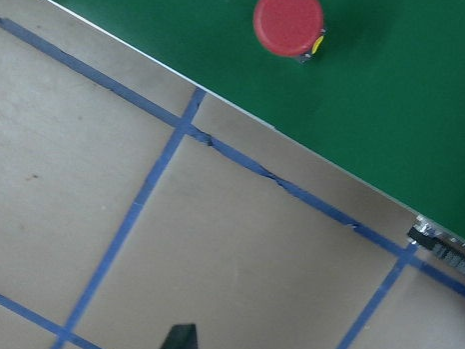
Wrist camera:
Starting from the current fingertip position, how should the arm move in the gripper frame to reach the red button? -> The red button is 0.7 in left, 5.1 in up and 4.6 in forward.
